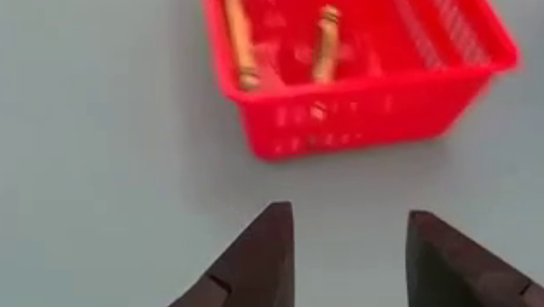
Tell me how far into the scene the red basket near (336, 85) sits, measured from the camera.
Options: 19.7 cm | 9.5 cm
19.7 cm
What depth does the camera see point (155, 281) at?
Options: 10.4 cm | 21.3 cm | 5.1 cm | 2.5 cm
21.3 cm
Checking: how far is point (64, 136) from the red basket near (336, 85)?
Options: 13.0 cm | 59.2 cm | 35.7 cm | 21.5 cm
13.0 cm
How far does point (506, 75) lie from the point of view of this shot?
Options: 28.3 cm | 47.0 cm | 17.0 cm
28.3 cm
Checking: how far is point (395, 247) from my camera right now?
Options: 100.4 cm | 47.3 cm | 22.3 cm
22.3 cm
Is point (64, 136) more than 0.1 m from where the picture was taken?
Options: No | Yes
Yes
